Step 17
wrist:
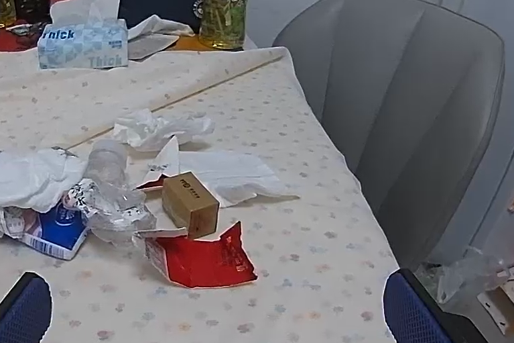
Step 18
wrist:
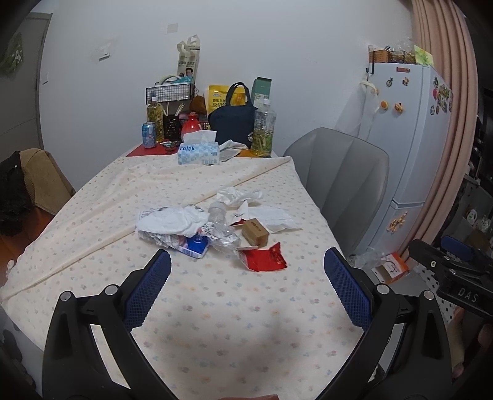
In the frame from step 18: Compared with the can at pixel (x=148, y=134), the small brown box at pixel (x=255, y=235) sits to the right in the photo.
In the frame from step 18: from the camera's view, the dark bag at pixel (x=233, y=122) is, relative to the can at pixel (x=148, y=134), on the right.
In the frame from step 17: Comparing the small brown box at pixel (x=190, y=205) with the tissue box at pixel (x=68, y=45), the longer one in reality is the tissue box.
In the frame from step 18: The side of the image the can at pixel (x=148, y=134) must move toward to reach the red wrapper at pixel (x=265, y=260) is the right.
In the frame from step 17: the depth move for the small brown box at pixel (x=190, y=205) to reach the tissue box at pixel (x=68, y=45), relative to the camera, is farther
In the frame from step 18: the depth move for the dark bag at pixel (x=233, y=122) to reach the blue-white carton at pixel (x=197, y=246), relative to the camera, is closer
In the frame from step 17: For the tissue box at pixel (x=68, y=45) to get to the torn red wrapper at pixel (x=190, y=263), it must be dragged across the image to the right.
